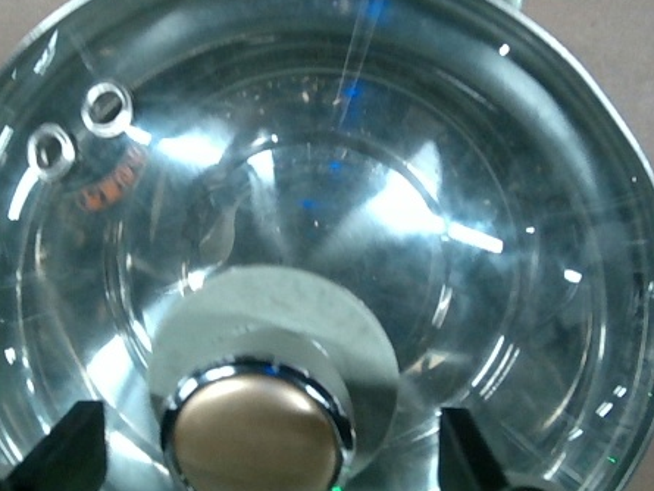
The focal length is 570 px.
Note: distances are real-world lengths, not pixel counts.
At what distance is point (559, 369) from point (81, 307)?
182 mm

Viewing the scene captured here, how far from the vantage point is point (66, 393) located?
0.22 metres

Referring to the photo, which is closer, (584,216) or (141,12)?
(141,12)

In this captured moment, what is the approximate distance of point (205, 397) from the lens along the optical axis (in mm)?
126

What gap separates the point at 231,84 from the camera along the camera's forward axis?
0.20 m

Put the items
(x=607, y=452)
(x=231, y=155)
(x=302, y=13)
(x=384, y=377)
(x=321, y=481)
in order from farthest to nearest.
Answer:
(x=231, y=155), (x=607, y=452), (x=302, y=13), (x=384, y=377), (x=321, y=481)

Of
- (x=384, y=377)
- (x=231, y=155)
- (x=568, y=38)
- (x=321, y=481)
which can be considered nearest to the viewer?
(x=321, y=481)

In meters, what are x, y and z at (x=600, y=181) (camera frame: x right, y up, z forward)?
(0.085, 0.020, 0.179)

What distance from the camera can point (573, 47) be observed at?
11.38 inches

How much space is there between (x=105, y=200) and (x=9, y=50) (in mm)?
163

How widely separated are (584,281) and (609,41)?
155 mm

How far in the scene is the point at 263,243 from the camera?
0.26 m

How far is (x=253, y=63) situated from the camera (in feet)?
0.63

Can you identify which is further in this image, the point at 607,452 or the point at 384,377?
the point at 607,452

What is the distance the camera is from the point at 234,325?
144mm

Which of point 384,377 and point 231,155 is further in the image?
point 231,155

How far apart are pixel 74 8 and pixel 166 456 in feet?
0.40

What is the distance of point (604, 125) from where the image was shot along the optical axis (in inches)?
6.58

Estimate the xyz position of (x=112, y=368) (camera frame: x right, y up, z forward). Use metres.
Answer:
(-0.087, -0.050, 0.230)

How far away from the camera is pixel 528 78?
0.17 metres

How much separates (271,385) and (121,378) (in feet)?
0.43

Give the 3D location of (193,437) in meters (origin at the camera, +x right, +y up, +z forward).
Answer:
(-0.030, -0.043, 0.127)

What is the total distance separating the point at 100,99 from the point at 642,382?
0.20m
